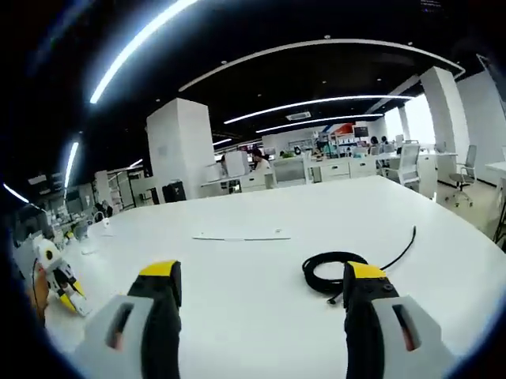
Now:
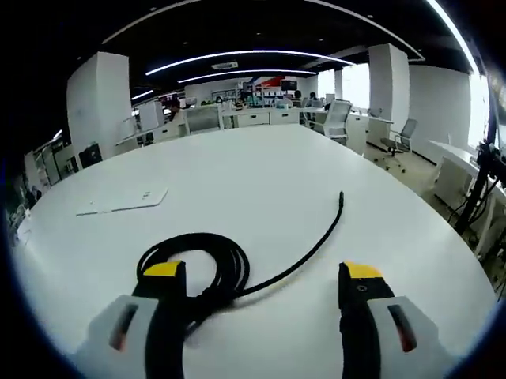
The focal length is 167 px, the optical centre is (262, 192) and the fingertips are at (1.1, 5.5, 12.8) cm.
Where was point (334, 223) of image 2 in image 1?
[407, 248]
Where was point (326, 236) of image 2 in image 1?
[398, 258]
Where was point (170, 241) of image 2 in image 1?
[316, 256]
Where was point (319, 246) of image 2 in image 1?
[388, 266]
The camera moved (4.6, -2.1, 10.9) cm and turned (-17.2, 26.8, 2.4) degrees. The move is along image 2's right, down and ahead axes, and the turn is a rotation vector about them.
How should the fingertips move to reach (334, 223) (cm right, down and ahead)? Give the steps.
Match in image 1: (407, 248)
Lens distortion: too large to triangulate
Estimated depth ≈ 16.1 cm
Right of the camera ≈ 7.6 cm
Down from the camera ≈ 3.2 cm
From the fingertips = (right, down, depth) − fingertips = (7.6, 3.2, 16.1) − (1.1, 5.5, 12.8) = (6.5, -2.3, 3.3) cm
If I closed now, would that point be between the fingertips? no
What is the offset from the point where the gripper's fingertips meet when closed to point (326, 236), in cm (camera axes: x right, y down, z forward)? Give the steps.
Match in image 1: (398, 258)
Lens distortion: too large to triangulate
Estimated depth ≈ 14.6 cm
Right of the camera ≈ 6.1 cm
Down from the camera ≈ 4.1 cm
From the fingertips = (right, down, depth) − fingertips = (6.1, 4.1, 14.6) − (1.1, 5.5, 12.8) = (5.0, -1.4, 1.8) cm
If I closed now, would that point be between the fingertips? no
